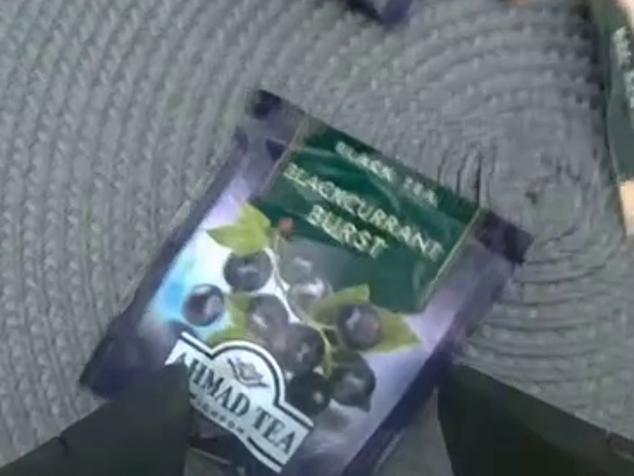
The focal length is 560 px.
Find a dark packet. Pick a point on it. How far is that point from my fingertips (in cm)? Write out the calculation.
Where the fingertips would meet: at (321, 388), depth: about 10.9 cm
Dark packet: at (331, 269), depth: about 10.9 cm
Forward = object depth - fingertip depth = 10.9 - 10.9 = 0.0 cm
Right of the fingertips: about 0.2 cm
Down from the fingertips: about -2.3 cm
Distance = sqrt(forward^2 + right^2 + down^2) = sqrt(0.0^2 + 0.2^2 + (-2.3)^2) = 2.3 cm
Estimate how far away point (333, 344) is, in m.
0.106
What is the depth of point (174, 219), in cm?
12.4
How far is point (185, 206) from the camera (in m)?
0.124
